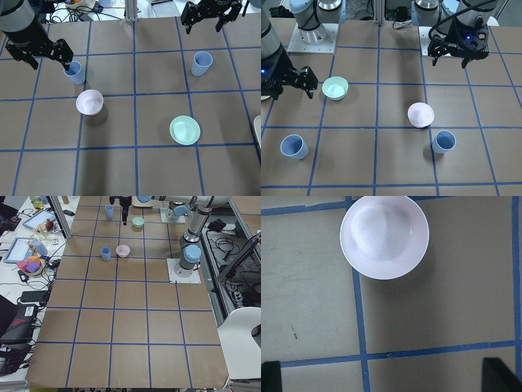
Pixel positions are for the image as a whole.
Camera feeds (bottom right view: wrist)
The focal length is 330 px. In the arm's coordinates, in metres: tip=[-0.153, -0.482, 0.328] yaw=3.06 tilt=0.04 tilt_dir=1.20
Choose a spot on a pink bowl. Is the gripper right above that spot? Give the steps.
Pink bowl: at (384, 234)
Where the gripper would land: (365, 254)
Offset right in the picture ≈ 0.029 m
Offset up in the picture ≈ 0.028 m
Picture right, in the arm's axes = (cos(yaw), sin(yaw)) = (cos(3.06), sin(3.06)) = (-0.997, 0.082)
Picture up, in the arm's axes = (-sin(yaw), cos(yaw)) = (-0.082, -0.997)
Move = offset right × picture right + offset up × picture up = 0.029 × (-0.997, 0.082) + 0.028 × (-0.082, -0.997) = (-0.031, -0.026) m
Goal = tip + move = (-0.153, -0.482) + (-0.031, -0.026) = (-0.184, -0.508) m
Distance to move = √((-0.031)² + (-0.026)²) = 0.040 m
Lined up (within 0.02 m)? 0.040 ≥ 0.02, so no
